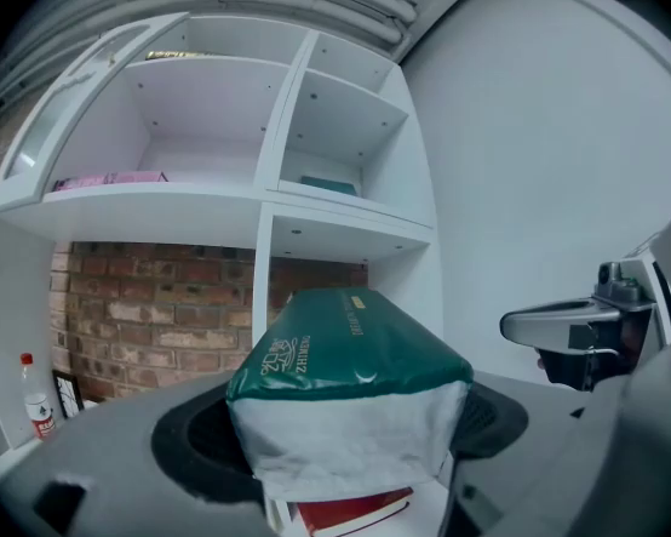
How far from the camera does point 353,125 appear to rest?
41.0 cm

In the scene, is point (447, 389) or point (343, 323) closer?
point (447, 389)

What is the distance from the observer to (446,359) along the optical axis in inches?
2.46

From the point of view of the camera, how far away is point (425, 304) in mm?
299

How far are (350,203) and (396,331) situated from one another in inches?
8.02

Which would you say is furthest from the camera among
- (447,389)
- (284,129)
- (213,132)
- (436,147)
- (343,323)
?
(213,132)

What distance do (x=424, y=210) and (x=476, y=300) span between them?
18.7 centimetres

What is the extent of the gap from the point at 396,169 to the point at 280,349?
0.46 metres

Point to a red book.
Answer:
(356,510)

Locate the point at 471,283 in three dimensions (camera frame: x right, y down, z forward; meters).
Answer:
(0.223, 0.022, 0.253)

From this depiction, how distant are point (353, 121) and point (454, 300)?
1.567 ft

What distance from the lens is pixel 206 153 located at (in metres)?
0.41

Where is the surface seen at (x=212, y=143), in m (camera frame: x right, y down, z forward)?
(-0.351, -0.355, 0.418)

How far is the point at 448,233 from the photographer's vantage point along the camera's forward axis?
304mm

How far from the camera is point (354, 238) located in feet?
0.96

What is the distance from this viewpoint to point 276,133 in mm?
225

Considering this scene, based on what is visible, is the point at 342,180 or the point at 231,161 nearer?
the point at 231,161

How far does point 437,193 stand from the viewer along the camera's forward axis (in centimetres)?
33.1
